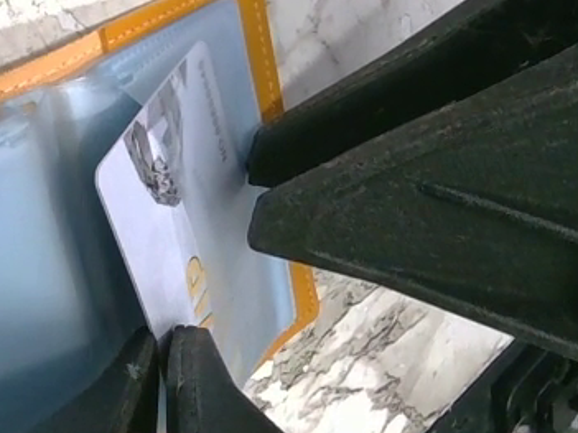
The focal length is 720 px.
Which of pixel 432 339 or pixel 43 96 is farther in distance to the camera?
pixel 432 339

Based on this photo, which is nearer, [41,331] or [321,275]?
[41,331]

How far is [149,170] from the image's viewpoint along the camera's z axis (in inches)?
5.62

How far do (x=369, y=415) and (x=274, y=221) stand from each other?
0.141 meters

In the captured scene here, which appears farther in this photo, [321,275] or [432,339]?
[432,339]

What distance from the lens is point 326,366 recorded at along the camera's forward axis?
23.6cm

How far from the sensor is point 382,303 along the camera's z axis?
256 millimetres

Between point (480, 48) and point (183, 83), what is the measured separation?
0.070m

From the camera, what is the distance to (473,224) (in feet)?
0.484

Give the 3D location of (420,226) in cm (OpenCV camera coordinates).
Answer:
(2.6, 0.2, 14.7)

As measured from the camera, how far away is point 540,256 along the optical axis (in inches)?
5.96

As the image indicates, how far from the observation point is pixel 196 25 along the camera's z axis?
0.165m

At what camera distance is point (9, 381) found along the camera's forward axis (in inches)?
5.18

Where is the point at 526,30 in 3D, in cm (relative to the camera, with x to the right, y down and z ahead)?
(5.3, -4.2, 17.3)

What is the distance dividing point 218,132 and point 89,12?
41 millimetres

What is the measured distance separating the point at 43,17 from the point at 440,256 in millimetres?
93

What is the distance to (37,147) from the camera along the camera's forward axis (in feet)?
0.429

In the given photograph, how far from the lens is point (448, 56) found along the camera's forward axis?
17.4cm

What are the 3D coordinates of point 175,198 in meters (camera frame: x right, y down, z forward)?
(-0.025, -0.004, 0.153)

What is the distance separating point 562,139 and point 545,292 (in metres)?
0.034

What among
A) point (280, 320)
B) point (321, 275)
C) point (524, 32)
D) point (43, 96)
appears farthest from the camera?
point (321, 275)

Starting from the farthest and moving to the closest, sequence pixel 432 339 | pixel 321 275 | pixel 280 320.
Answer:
pixel 432 339 → pixel 321 275 → pixel 280 320

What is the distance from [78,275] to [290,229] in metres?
0.044
